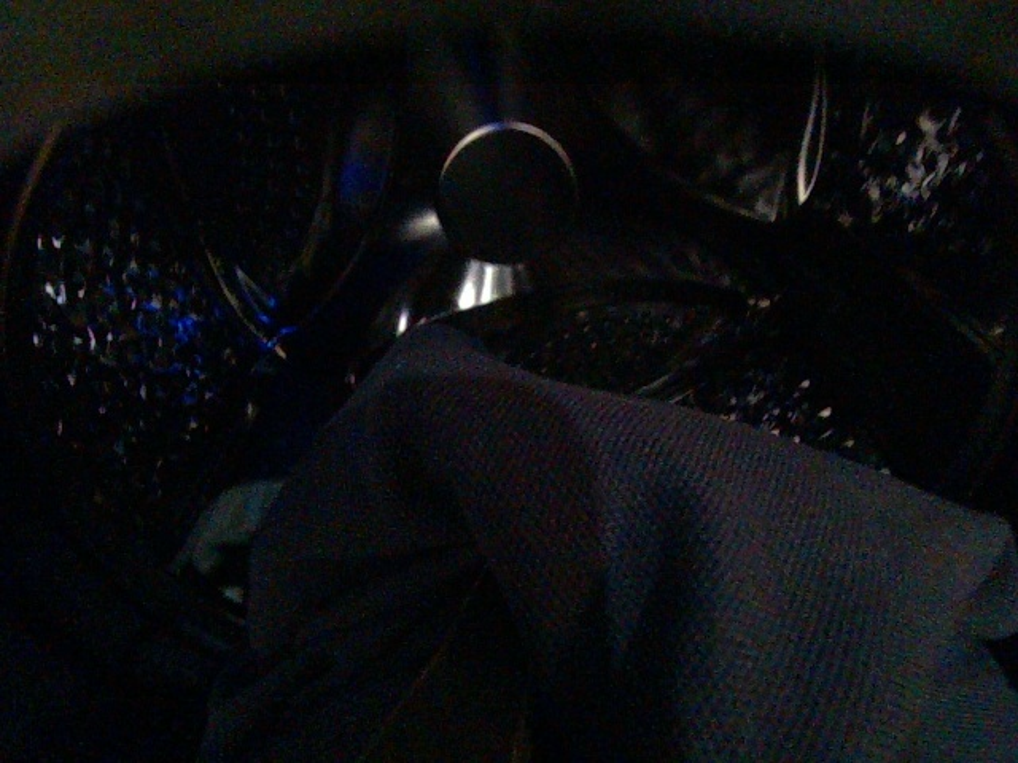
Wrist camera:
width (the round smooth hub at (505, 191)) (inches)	4.3
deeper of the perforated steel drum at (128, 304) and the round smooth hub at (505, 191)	round smooth hub
